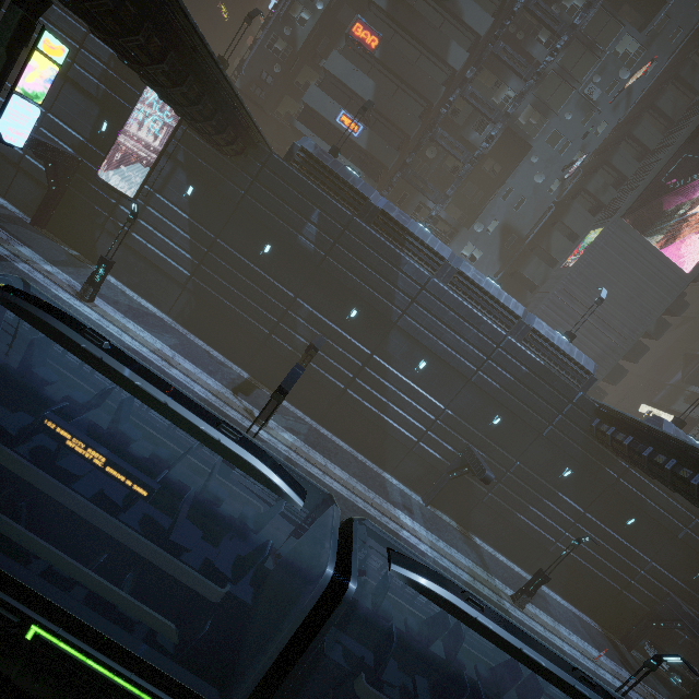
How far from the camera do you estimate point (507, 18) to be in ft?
93.7

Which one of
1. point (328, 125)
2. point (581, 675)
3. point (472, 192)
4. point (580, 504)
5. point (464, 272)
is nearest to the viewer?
point (581, 675)

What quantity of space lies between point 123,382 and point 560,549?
1140 inches

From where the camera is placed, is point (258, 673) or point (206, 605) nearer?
point (258, 673)

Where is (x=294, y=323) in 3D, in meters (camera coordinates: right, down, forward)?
(-3.48, -1.62, 22.03)

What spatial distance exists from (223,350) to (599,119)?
37.4m

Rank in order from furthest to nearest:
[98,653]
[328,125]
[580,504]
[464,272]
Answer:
[328,125], [580,504], [464,272], [98,653]

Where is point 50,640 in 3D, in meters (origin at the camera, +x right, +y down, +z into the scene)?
(-4.61, 4.49, 5.39)

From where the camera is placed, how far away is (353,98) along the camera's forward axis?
28891 mm

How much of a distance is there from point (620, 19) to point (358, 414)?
39777 mm

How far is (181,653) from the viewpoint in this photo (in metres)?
5.95

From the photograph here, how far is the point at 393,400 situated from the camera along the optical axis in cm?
2264

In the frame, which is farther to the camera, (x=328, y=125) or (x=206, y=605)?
(x=328, y=125)

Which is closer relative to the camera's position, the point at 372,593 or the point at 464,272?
the point at 372,593

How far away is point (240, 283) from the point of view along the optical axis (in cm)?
2173

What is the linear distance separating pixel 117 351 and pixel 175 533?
127 inches

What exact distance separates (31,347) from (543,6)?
4110cm

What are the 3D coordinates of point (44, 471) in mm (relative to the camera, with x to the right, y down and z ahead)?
(-4889, 1950, 5598)

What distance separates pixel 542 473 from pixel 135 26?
29300mm

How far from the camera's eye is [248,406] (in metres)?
19.1

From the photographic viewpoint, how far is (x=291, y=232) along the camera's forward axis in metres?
21.1

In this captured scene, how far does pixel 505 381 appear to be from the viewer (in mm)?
22219

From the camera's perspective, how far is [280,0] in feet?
99.2
